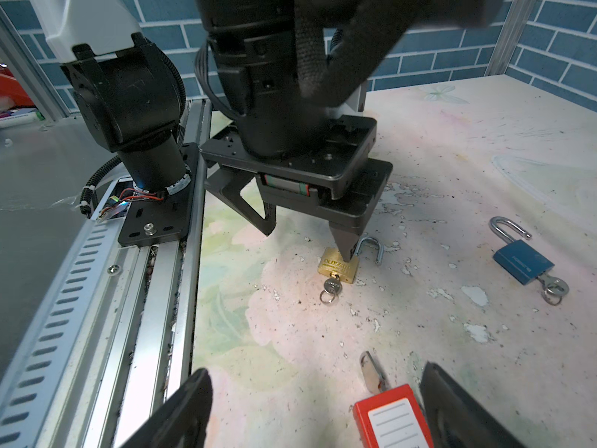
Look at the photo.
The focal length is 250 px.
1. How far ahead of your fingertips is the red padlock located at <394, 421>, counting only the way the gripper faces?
Approximately 2.7 cm.
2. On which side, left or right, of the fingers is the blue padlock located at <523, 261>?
Right, judging by the image.
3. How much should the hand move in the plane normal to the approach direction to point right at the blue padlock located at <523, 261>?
It's 19.9 cm right and 3.9 cm down.
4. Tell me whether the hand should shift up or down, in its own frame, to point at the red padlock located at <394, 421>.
Move the gripper down.
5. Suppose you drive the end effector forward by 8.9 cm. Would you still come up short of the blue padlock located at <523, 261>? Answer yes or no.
Yes.
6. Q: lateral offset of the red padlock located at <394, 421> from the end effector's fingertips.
Approximately 5.1 cm right.
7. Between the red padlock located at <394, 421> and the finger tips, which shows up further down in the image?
The red padlock located at <394, 421> is further down in the image.
